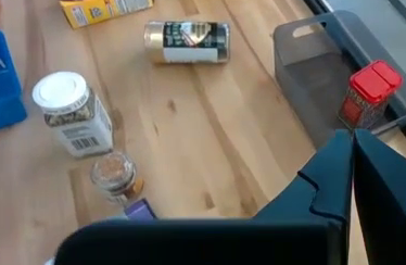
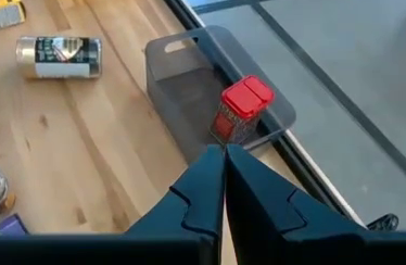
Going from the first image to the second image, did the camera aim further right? yes
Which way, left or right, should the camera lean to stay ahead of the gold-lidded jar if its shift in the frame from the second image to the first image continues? right
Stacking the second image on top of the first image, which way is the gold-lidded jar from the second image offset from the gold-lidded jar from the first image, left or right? left
